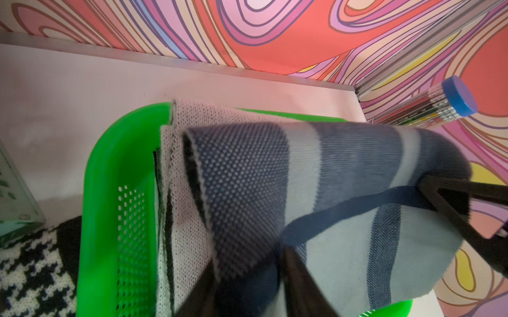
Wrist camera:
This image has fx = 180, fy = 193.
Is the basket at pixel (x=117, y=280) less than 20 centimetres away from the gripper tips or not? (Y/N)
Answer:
Y
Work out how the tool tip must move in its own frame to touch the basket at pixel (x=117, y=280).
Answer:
left: 9.9 centimetres; down: 4.5 centimetres; forward: 1.4 centimetres
